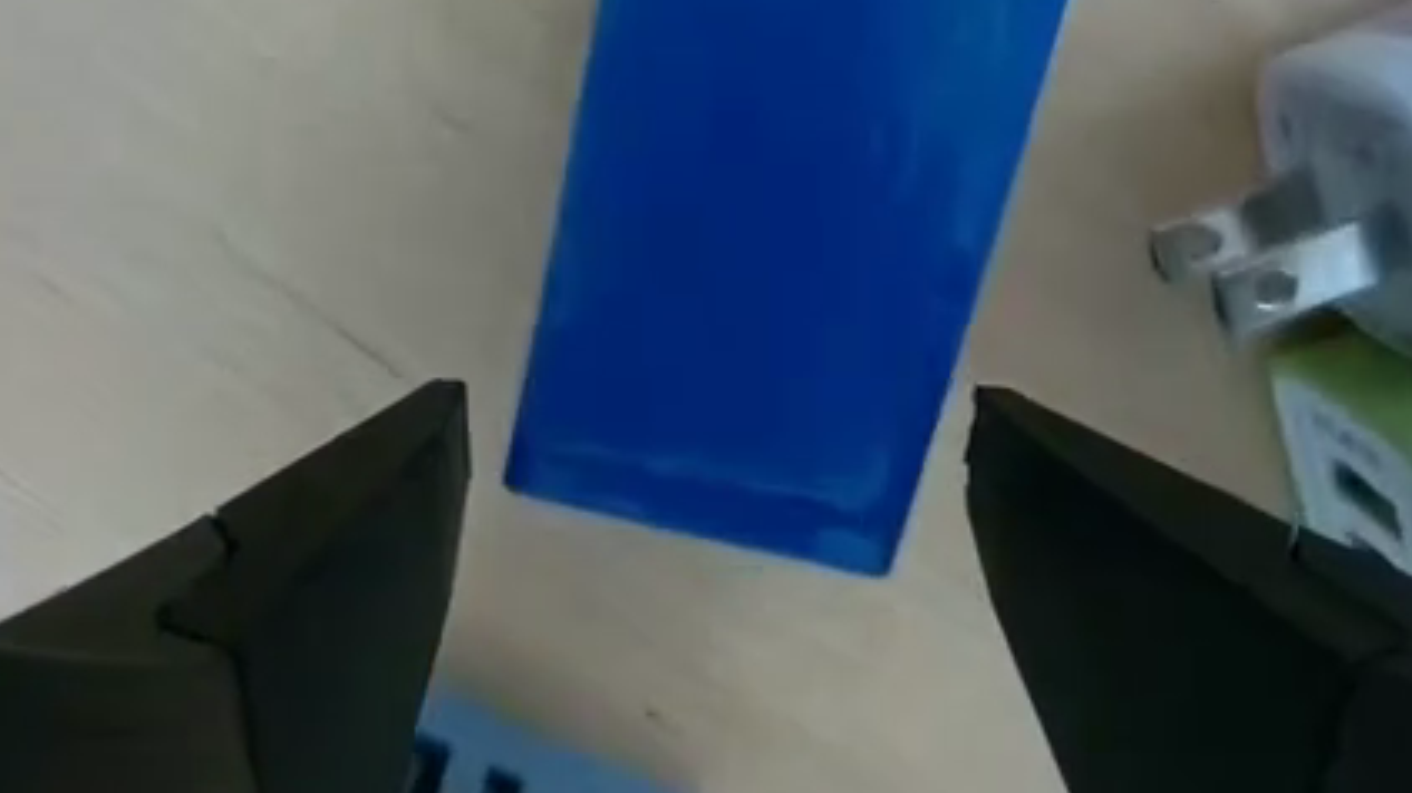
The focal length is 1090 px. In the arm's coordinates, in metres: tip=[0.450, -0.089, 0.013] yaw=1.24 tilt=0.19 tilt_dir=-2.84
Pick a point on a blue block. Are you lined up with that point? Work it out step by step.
Blue block: at (821, 148)
Where the gripper would land: (712, 430)
Offset right in the picture: about 0.009 m
Offset up in the picture: about 0.030 m
Picture right, in the arm's axes = (cos(yaw), sin(yaw)) = (cos(1.24), sin(1.24)) = (0.325, 0.946)
Picture up, in the arm's axes = (-sin(yaw), cos(yaw)) = (-0.946, 0.325)
Move = offset right * picture right + offset up * picture up = 0.009 * (0.325, 0.946) + 0.030 * (-0.946, 0.325) = (-0.025, 0.018) m
Target = tip + move = (0.450, -0.089) + (-0.025, 0.018) = (0.425, -0.071) m
Length of the move = sqrt((-0.025)^2 + 0.018^2) = 0.031 m
Lined up (within 0.02 m)? 0.031 >= 0.02, so no
